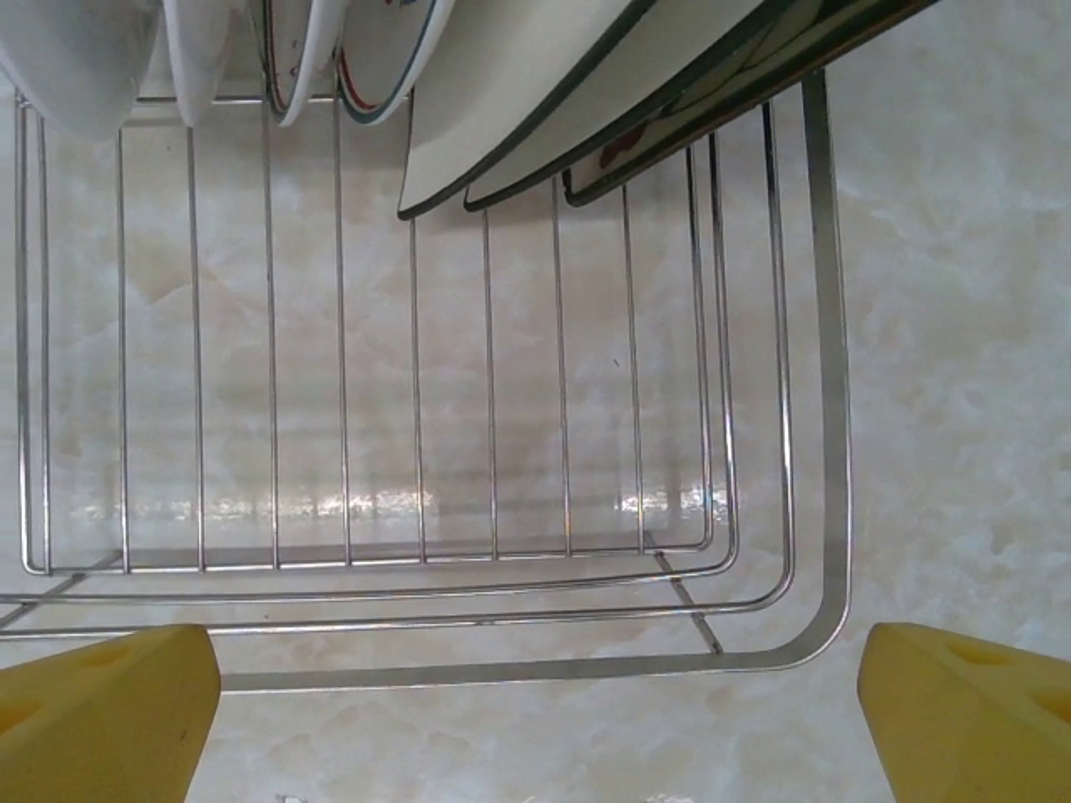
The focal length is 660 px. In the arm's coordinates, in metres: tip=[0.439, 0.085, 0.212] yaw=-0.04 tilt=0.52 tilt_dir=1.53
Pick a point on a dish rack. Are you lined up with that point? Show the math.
Dish rack: pixel (586, 492)
Where the gripper would land: (534, 520)
Offset right in the image ≈ 0.024 m
Offset up in the image ≈ 0.012 m
Image right, in the arm's axes = (cos(yaw), sin(yaw)) = (cos(-0.04), sin(-0.04)) = (0.999, -0.040)
Image up, in the arm's axes = (-sin(yaw), cos(yaw)) = (0.040, 0.999)
Move = offset right × image right + offset up × image up = 0.024 × (0.999, -0.040) + 0.012 × (0.040, 0.999) = (0.024, 0.011) m
Goal = tip + move = (0.439, 0.085) + (0.024, 0.011) = (0.463, 0.096) m
Length of the move = √(0.024² + 0.011²) = 0.026 m
Lined up (within 0.02 m)? 0.026 ≥ 0.02, so no
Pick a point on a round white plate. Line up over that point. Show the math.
Round white plate: pixel (392, 34)
Where the gripper would land: (534, 520)
Offset right in the image ≈ -0.047 m
Offset up in the image ≈ 0.167 m
Image right, in the arm's axes = (cos(yaw), sin(yaw)) = (cos(-0.04), sin(-0.04)) = (0.999, -0.040)
Image up, in the arm's axes = (-sin(yaw), cos(yaw)) = (0.040, 0.999)
Move = offset right × image right + offset up × image up = -0.047 × (0.999, -0.040) + 0.167 × (0.040, 0.999) = (-0.040, 0.169) m
Goal = tip + move = (0.439, 0.085) + (-0.040, 0.169) = (0.399, 0.254) m
Length of the move = √((-0.040)² + 0.169²) = 0.174 m
Lined up already (within 0.02 m)? 0.174 ≥ 0.02, so no
